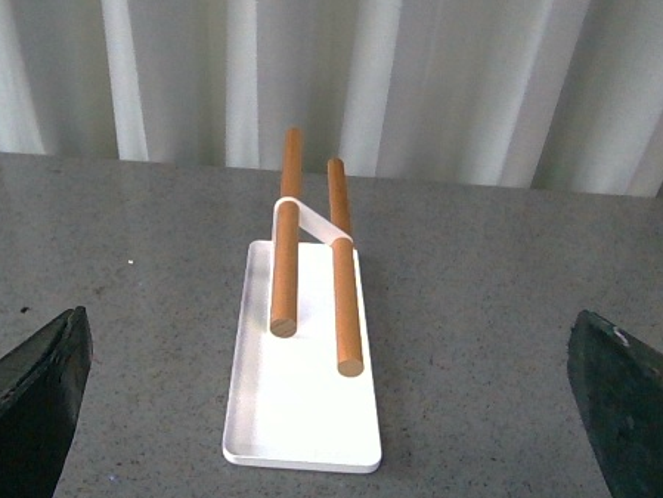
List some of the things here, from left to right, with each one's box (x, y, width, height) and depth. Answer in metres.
white rectangular tray: [223, 241, 158, 232], 0.425 m
brown wooden rod: [270, 129, 33, 209], 0.312 m
brown wooden rod: [328, 158, 37, 219], 0.340 m

